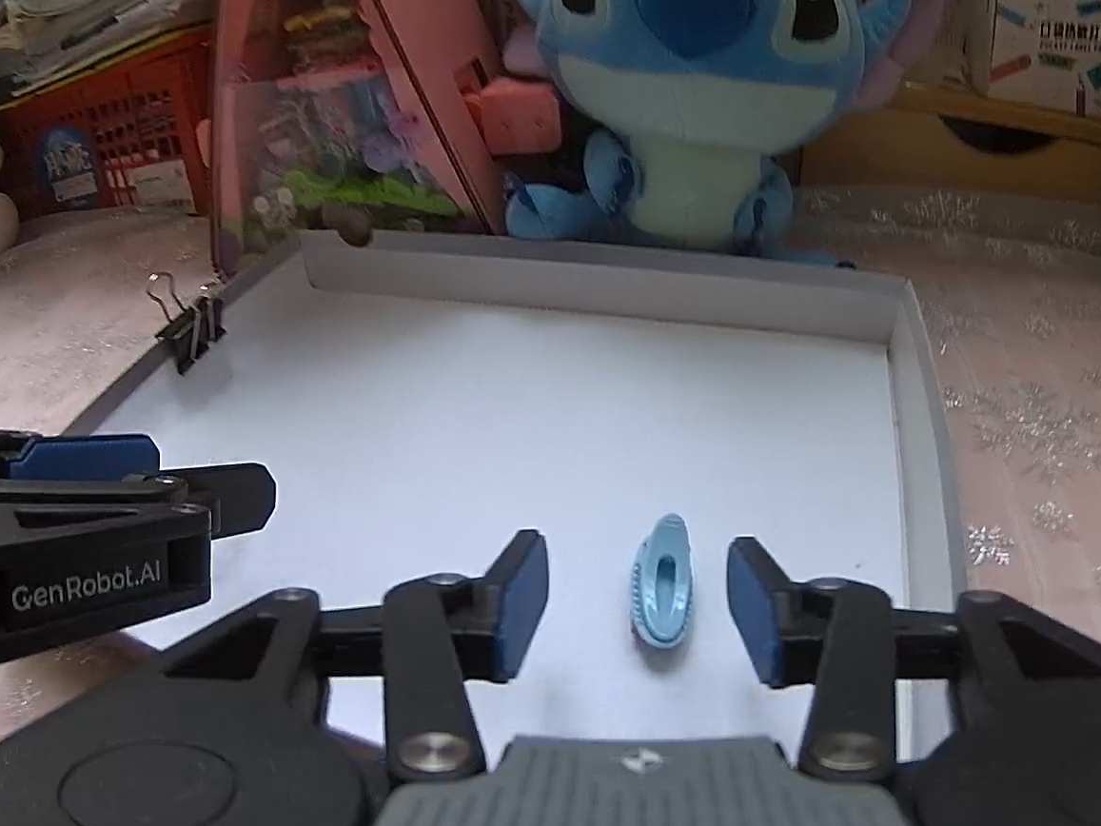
To reach the blue plastic hair clip, which way would the white cardboard tray at [433, 396] need to slide across the image, right or left?
Options: left | right
right
To drag the white cardboard tray at [433, 396] across to the blue plastic hair clip, does it go up or down in the image?
Options: down | up
down
Would you say the blue plastic hair clip is wider than 30 mm?
Options: No | Yes
No
